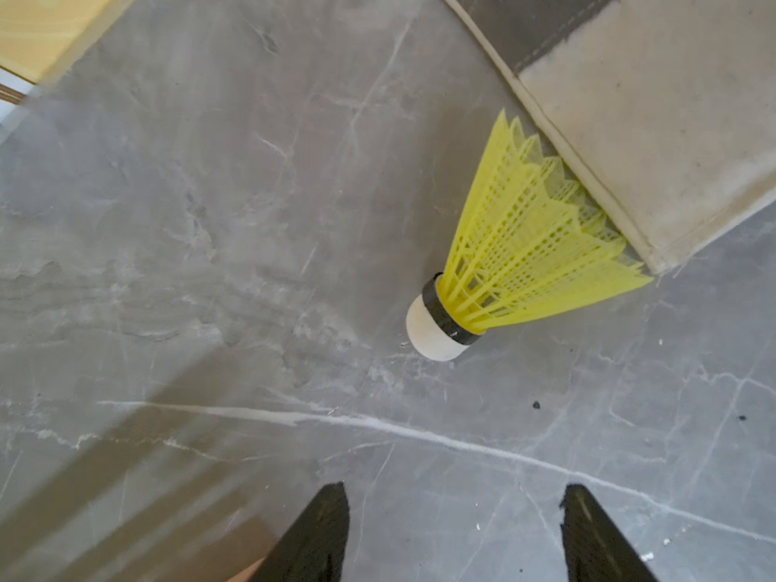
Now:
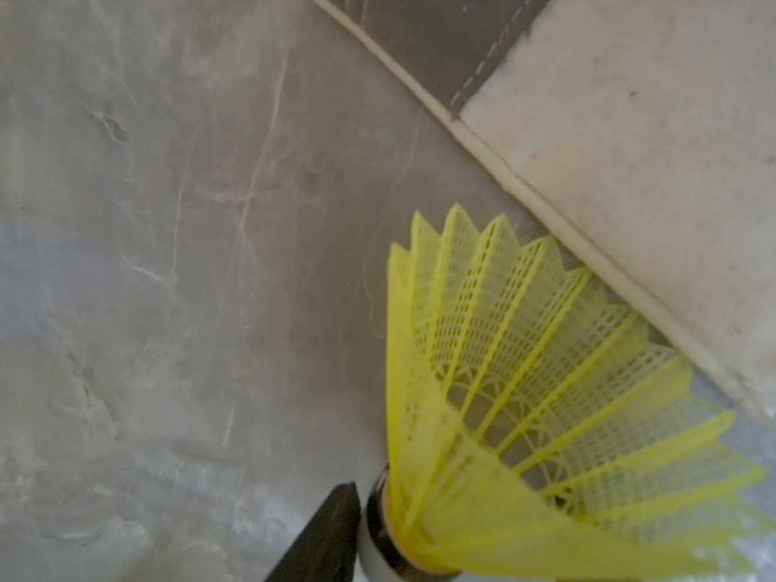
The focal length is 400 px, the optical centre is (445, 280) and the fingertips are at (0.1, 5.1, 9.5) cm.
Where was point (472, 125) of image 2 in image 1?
[524, 83]
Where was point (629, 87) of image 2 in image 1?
[616, 80]
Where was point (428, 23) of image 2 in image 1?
[511, 20]
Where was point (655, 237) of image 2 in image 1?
[616, 162]
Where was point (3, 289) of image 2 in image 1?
[141, 141]
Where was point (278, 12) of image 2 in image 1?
out of view
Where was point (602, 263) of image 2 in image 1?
[584, 171]
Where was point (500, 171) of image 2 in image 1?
[536, 113]
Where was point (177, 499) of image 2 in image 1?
[253, 309]
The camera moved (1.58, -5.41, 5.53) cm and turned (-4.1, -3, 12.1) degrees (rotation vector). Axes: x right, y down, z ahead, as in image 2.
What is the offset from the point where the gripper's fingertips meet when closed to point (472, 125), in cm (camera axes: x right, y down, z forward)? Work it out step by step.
Match in image 1: (524, 83)
Lens distortion: small, but non-square pixels can throw off triangulation
Estimated depth ~ 9.5 cm
Right of the camera ~ 0.6 cm
Down from the camera ~ -3.4 cm
From the fingertips = (right, down, depth) - fingertips = (0.6, -3.4, 9.5) - (0.1, 5.1, 9.5) = (0.5, -8.5, 0.0) cm
Between the fingers? no
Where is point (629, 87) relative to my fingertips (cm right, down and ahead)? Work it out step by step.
Match in image 1: (616, 80)
Lens distortion: small, but non-square pixels can throw off triangulation
Estimated depth ~ 8.2 cm
Right of the camera ~ 3.8 cm
Down from the camera ~ -3.7 cm
From the fingertips = (right, down, depth) - fingertips = (3.8, -3.7, 8.2) - (0.1, 5.1, 9.5) = (3.7, -8.8, -1.3) cm
Between the fingers? no
